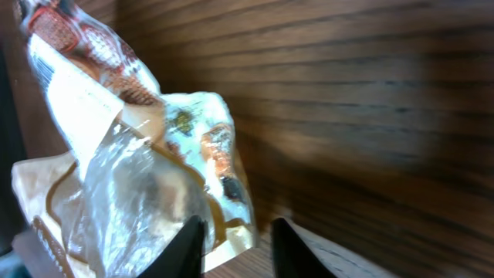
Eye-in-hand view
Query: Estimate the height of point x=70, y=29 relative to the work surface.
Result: 4.1 centimetres.
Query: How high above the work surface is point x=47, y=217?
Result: 4.5 centimetres.
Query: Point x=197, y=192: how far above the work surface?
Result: 1.9 centimetres.
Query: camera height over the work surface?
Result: 8.6 centimetres.
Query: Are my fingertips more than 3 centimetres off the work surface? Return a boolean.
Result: False.
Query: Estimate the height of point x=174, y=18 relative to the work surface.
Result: 0.0 centimetres.
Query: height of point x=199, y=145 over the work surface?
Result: 2.1 centimetres.
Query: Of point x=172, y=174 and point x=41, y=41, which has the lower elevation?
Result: Point x=172, y=174.
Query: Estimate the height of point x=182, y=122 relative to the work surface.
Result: 2.5 centimetres.
